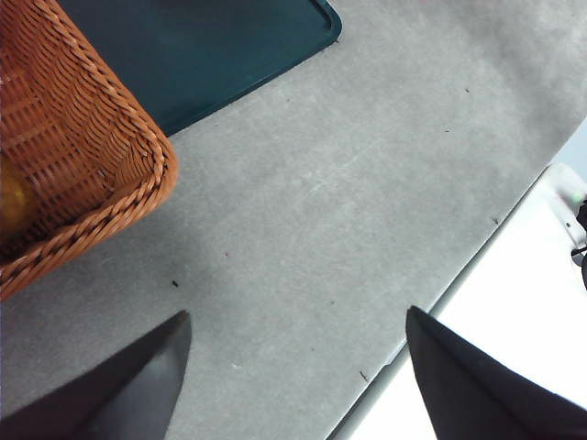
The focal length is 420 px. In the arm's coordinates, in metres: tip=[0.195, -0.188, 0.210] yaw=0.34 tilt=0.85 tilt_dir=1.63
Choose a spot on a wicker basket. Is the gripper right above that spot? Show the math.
Wicker basket: pixel (98, 164)
Going straight down, the gripper lands at: (220, 378)
Gap right in the picture ≈ -0.099 m
Gap up in the picture ≈ 0.135 m
Picture right, in the arm's axes = (cos(yaw), sin(yaw)) = (cos(0.34), sin(0.34)) = (0.943, 0.333)
Picture up, in the arm's axes = (-sin(yaw), cos(yaw)) = (-0.333, 0.943)
Move = gap right × picture right + gap up × picture up = -0.099 × (0.943, 0.333) + 0.135 × (-0.333, 0.943) = (-0.138, 0.094) m
Goal = tip + move = (0.195, -0.188) + (-0.138, 0.094) = (0.057, -0.094) m
Distance to move = √((-0.138)² + 0.094²) = 0.167 m
Lined up (within 0.02 m)? 0.167 ≥ 0.02, so no
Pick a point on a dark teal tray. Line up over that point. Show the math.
Dark teal tray: pixel (188, 57)
Going straight down, the gripper lands at: (220, 378)
Gap right in the picture ≈ -0.052 m
Gap up in the picture ≈ 0.256 m
Picture right, in the arm's axes = (cos(yaw), sin(yaw)) = (cos(0.34), sin(0.34)) = (0.943, 0.333)
Picture up, in the arm's axes = (-sin(yaw), cos(yaw)) = (-0.333, 0.943)
Move = gap right × picture right + gap up × picture up = -0.052 × (0.943, 0.333) + 0.256 × (-0.333, 0.943) = (-0.134, 0.224) m
Goal = tip + move = (0.195, -0.188) + (-0.134, 0.224) = (0.061, 0.036) m
Distance to move = √((-0.134)² + 0.224²) = 0.261 m
Lined up to begin with (within 0.02 m)? 0.261 ≥ 0.02, so no
